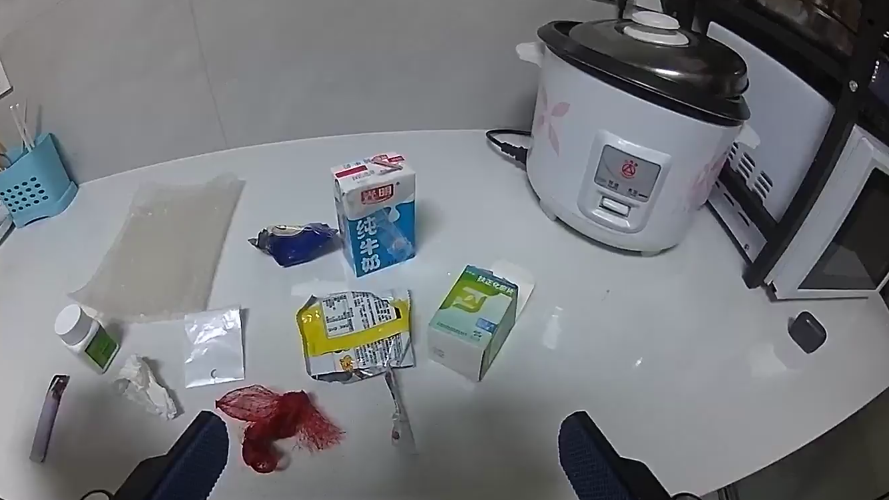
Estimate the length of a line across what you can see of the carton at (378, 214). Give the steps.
True span ≈ 6.9 cm
Endpoints: (337, 219), (414, 210)
Apparent span = √((414 - 337)² + (219 - 210)²) = 78 px
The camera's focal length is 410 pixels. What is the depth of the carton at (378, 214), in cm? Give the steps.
Distance = focal length × true span / apparent span = 410 × 6.9 / 78 = 36.3 cm
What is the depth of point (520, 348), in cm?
35.0
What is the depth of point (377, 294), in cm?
37.4
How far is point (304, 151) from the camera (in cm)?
55.7
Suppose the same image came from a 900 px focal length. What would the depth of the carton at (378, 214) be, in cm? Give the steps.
Distance = focal length × true span / apparent span = 900 × 6.9 / 78 = 79.6 cm
